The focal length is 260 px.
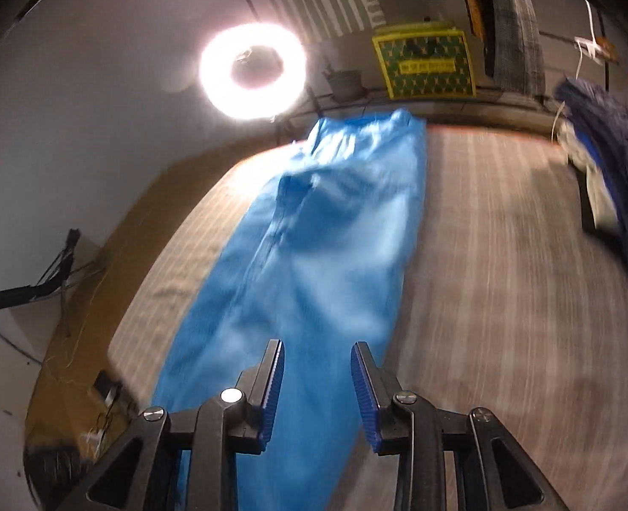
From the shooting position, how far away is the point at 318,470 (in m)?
0.170

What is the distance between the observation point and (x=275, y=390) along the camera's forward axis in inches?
3.39

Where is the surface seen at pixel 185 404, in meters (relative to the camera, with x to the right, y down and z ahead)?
(-0.144, 0.163, 0.235)

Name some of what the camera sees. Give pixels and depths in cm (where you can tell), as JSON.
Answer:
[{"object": "bed", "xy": [502, 280], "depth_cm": 22.6}, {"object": "ring light", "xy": [251, 72]}, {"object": "garment", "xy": [323, 255]}]

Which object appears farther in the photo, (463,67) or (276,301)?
(463,67)

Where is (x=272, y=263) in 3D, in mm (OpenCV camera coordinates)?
(-49, 9, 312)

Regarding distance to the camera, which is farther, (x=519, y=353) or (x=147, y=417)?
(x=519, y=353)

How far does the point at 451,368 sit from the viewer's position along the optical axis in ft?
0.655

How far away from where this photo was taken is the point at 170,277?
17.93 inches

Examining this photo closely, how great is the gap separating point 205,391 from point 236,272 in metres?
0.157

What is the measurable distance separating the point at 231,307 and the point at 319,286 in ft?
0.386

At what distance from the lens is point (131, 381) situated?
0.331 meters

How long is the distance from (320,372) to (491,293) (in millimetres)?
189

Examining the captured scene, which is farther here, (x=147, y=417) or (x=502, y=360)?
(x=502, y=360)

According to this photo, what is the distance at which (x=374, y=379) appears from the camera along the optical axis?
0.088 meters

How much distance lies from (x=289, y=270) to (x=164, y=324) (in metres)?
0.261

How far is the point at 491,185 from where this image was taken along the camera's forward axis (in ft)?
0.990

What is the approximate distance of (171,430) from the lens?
59 mm
